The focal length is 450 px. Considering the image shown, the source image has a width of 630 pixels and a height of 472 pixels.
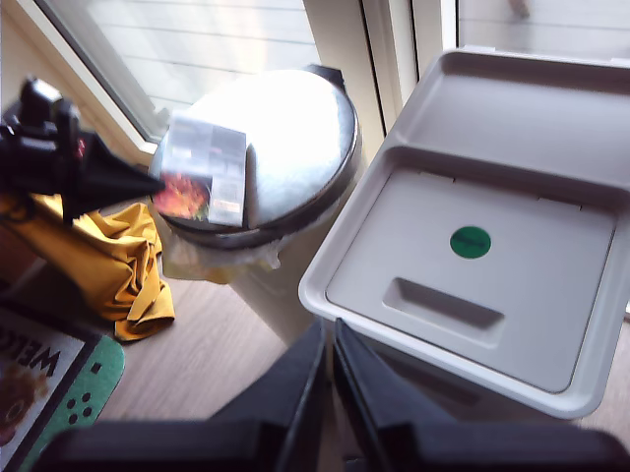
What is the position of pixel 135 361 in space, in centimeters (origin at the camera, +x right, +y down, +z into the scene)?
(-48.2, 32.7, 117.0)

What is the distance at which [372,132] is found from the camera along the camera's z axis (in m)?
0.86

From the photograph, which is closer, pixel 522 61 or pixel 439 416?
pixel 439 416

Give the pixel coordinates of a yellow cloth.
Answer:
[109, 266]

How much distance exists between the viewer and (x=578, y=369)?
1.080ft

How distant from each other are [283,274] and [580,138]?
1.194ft

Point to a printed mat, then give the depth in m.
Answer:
[49, 384], 1.148 m

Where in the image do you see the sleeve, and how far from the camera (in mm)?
(202, 177), 539 mm

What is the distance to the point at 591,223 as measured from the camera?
0.40m

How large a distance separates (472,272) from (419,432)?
371 millimetres

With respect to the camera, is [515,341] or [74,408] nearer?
[515,341]

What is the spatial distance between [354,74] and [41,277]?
1.18 m

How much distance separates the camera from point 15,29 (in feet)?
2.95

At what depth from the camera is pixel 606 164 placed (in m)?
0.43

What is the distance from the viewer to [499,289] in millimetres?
389

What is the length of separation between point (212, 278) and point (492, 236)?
34.8 cm

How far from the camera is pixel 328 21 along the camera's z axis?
2.297 ft

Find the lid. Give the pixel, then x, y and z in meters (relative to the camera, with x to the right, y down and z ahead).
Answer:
(472, 285), at (0.135, 0.044, 0.398)

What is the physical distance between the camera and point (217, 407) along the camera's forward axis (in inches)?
41.04

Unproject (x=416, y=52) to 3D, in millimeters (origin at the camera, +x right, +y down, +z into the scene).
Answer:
(153, -293, 718)
